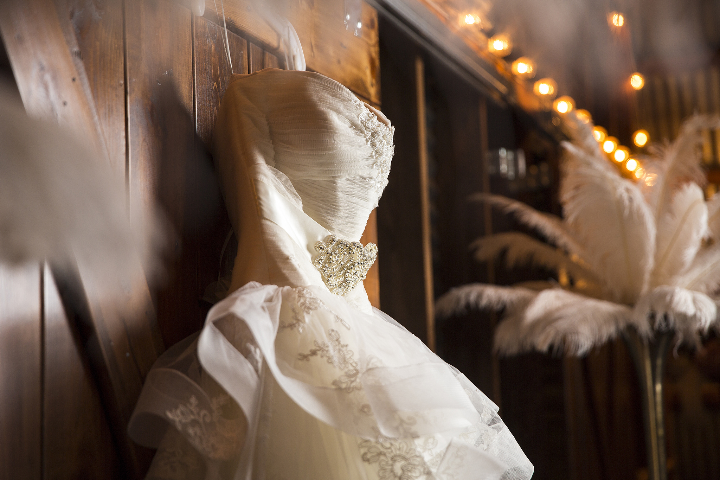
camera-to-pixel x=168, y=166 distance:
34 in
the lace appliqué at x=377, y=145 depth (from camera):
37 in
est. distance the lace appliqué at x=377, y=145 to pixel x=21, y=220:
18 in
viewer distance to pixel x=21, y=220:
27 in
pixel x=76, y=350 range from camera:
29 in
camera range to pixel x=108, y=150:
31 in
